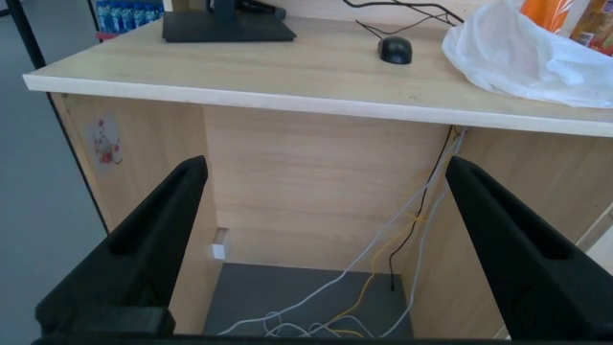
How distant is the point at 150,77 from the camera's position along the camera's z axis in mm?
390

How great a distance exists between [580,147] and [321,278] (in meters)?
0.906

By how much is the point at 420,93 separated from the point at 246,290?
0.991 meters

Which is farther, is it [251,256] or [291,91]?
[251,256]

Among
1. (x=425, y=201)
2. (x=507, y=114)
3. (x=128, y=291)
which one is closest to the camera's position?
(x=128, y=291)

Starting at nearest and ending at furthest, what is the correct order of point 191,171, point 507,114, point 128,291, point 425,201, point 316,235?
point 128,291, point 191,171, point 507,114, point 425,201, point 316,235

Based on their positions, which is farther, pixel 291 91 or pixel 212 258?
pixel 212 258

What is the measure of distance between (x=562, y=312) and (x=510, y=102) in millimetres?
415

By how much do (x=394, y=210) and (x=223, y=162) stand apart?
1.889ft

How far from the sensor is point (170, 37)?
500 millimetres

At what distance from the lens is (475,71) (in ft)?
1.401

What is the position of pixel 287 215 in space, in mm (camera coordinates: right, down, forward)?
(-53, 128, 1090)

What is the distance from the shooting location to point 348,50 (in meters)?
0.529

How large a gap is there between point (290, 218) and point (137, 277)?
102.8cm

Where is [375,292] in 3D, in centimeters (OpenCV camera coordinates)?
(27.4, 43.0, 117.3)

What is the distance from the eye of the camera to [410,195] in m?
1.004

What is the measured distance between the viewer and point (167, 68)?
417 mm

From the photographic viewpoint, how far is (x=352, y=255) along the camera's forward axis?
1197 millimetres

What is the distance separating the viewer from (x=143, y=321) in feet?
0.208

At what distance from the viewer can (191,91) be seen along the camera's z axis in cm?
37.2

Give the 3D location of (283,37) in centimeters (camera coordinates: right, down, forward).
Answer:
(-3.3, -24.5, 54.2)

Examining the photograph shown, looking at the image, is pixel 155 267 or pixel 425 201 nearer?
pixel 155 267

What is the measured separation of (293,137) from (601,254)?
2.279ft
